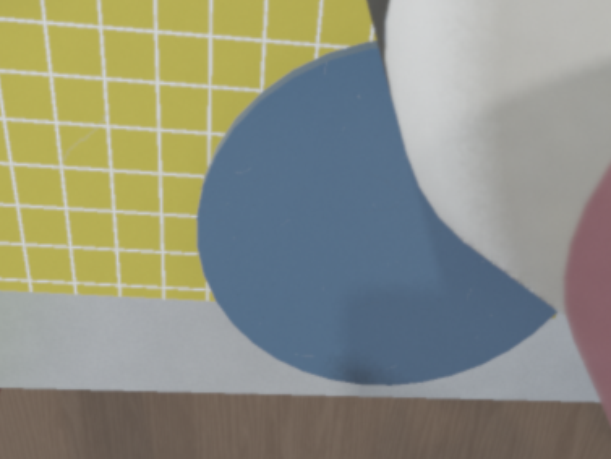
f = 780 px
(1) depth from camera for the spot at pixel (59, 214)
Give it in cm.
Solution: Approx. 17.5 cm
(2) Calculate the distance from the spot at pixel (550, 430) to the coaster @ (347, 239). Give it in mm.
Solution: Approx. 1116 mm
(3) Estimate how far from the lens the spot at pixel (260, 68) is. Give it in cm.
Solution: Approx. 15.7 cm
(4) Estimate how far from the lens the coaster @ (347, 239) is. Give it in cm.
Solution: Approx. 17.5 cm
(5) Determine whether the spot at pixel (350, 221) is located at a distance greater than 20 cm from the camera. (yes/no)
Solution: No
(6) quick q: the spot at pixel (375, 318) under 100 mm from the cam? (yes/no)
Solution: No
